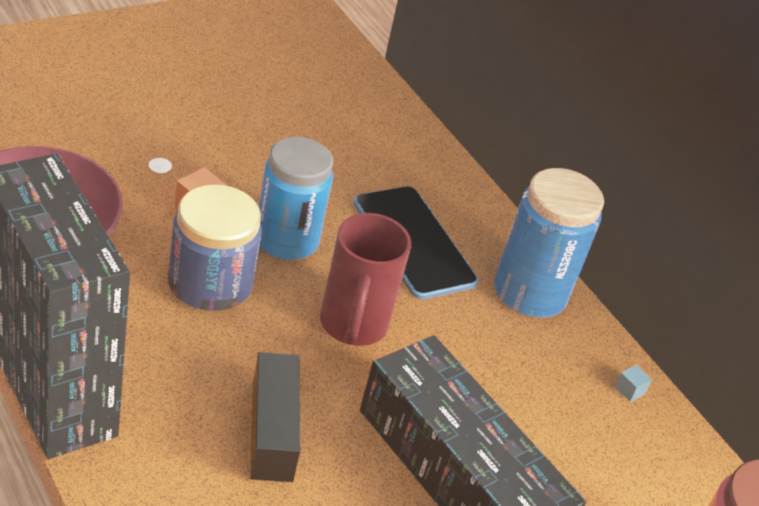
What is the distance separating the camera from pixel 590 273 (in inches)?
61.35

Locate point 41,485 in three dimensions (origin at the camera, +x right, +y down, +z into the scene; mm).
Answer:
(-528, 362, 1986)

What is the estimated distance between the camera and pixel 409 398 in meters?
1.07

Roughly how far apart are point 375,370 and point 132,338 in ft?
0.76

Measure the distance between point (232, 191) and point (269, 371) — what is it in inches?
7.25

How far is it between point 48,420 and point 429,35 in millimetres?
910

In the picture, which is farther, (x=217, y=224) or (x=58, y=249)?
(x=217, y=224)

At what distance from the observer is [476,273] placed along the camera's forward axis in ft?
4.29

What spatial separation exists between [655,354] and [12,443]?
1075 millimetres

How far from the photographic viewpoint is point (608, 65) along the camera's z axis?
4.735ft

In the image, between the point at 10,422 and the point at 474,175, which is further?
the point at 10,422

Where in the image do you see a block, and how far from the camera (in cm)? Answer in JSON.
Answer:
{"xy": [275, 417], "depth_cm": 106.4}

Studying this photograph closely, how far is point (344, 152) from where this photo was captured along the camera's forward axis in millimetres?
1411

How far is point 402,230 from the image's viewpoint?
116.9 cm

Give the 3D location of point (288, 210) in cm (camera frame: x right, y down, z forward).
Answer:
(-8.7, -4.1, 121.9)

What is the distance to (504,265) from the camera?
126.1 cm

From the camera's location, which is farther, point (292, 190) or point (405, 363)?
point (292, 190)

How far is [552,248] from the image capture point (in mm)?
1205
